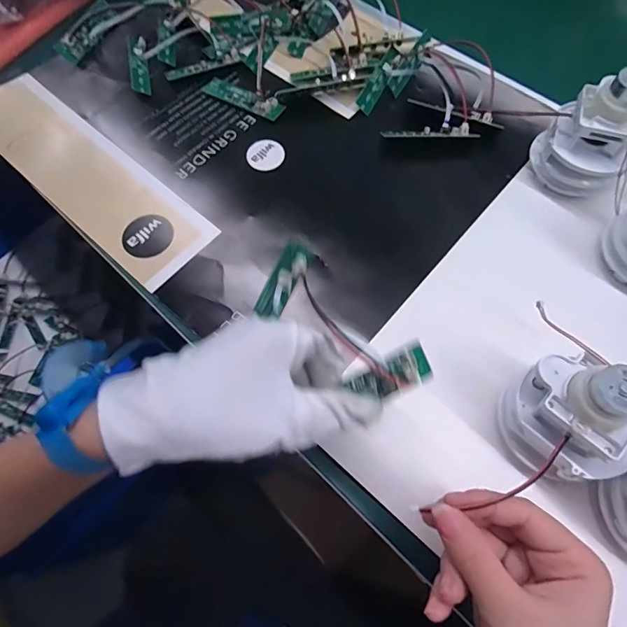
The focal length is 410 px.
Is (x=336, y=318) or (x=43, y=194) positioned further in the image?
(x=43, y=194)

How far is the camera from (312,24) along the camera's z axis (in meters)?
0.43

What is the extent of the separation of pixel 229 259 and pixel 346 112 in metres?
0.19

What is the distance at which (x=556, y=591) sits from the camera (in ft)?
0.59

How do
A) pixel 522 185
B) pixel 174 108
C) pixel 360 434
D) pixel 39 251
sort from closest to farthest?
pixel 360 434, pixel 522 185, pixel 174 108, pixel 39 251

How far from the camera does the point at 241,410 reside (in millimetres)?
191

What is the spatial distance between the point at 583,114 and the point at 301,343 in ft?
0.90

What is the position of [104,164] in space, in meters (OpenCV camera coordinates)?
(-0.190, -0.136, 0.375)

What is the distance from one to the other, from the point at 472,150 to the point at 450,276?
136 millimetres

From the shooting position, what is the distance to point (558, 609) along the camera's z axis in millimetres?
176

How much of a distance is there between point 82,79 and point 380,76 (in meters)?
0.31

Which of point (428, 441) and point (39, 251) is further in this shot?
point (39, 251)

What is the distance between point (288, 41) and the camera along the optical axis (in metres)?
0.43

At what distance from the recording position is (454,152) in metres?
0.38

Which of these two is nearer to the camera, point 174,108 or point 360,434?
point 360,434

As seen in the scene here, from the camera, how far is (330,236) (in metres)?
0.34

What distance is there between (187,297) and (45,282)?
0.52m

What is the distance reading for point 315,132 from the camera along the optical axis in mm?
386

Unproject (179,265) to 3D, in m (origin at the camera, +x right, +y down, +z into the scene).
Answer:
(-0.108, -0.039, 0.333)

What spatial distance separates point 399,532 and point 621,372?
0.15 m

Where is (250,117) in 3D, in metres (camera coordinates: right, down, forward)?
(-0.060, -0.187, 0.394)

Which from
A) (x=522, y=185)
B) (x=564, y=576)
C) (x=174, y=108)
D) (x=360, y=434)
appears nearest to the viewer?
(x=564, y=576)

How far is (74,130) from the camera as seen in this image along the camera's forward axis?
15.49 inches
